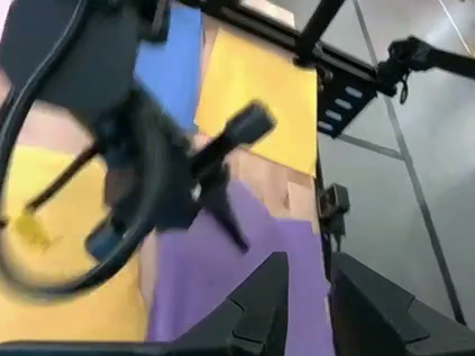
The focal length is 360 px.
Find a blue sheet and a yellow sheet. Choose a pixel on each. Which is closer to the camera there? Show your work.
Blue sheet: at (169, 63), depth ≈ 62.0 cm
Yellow sheet: at (250, 73), depth ≈ 71.2 cm
Depths: 62.0 < 71.2
Closer: blue sheet
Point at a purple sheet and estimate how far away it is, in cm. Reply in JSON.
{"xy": [203, 265], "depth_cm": 45.8}
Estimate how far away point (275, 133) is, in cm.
65.4
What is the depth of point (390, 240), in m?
1.871
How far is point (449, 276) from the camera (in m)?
1.933
